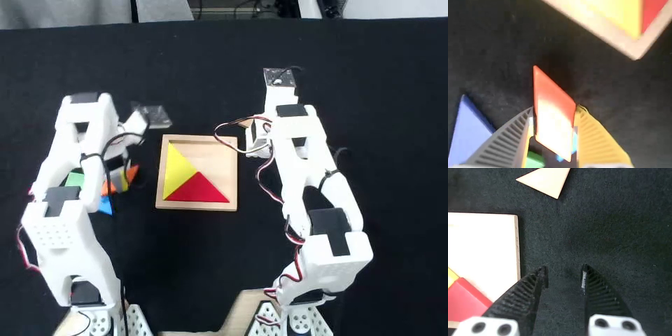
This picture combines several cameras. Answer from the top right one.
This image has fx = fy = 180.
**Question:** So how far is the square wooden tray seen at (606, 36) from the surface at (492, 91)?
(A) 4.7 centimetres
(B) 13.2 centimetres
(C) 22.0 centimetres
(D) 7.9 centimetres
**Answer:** D

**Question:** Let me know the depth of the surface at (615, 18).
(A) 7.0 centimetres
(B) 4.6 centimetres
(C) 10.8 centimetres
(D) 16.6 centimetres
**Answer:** C

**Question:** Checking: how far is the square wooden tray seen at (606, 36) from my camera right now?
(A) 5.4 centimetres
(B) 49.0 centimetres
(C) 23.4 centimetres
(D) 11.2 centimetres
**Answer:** D

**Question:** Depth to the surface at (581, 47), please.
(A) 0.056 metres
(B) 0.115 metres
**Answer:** B

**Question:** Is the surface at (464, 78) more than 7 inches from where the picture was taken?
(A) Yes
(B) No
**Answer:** B

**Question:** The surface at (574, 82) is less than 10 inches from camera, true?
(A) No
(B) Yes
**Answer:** B

